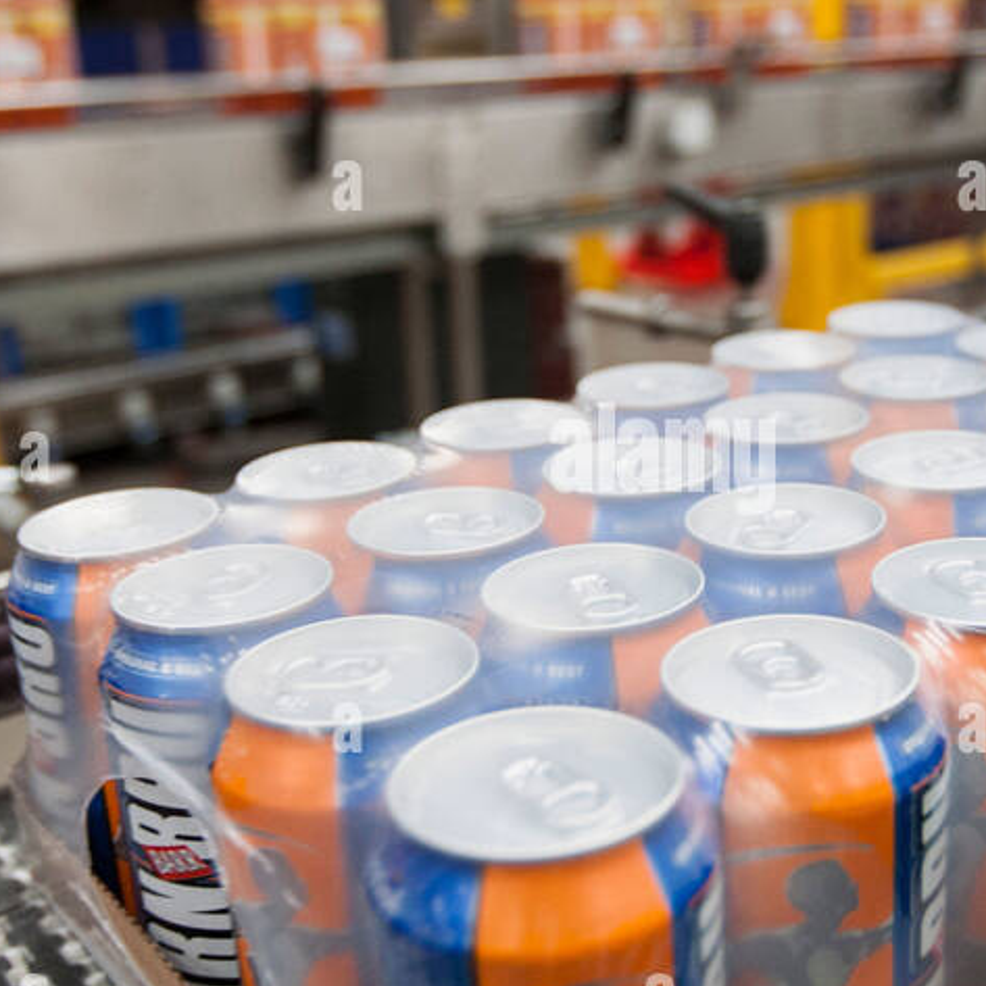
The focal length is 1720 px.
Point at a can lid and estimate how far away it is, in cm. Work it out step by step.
Position in the image: (536, 784)
Edges: (388, 797), (688, 770)
Apparent size = √((688 - 388)² + (797 - 770)²) = 301 px
True size ≈ 6.0 cm
Depth = focal length × true size / apparent size = 1720 × 6.0 / 301 = 34.3 cm
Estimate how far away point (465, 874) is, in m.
0.321
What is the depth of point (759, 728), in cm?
35.6
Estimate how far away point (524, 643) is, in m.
0.407
